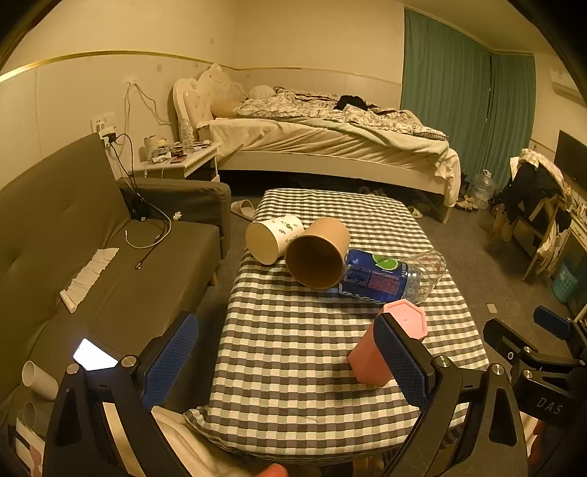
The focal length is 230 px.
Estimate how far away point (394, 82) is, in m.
2.006
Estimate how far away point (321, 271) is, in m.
0.344
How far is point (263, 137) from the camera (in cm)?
135.8
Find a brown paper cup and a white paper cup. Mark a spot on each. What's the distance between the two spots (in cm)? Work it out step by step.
Brown paper cup: pixel (314, 257), depth ≈ 35.7 cm
White paper cup: pixel (268, 239), depth ≈ 33.8 cm
Difference across the image ≈ 7.8 cm
Depth difference = 35.7 − 33.8 = 1.9 cm
Total distance = √(difference across the image² + depth difference²) = √(7.8² + 1.9²) = 8.0 cm
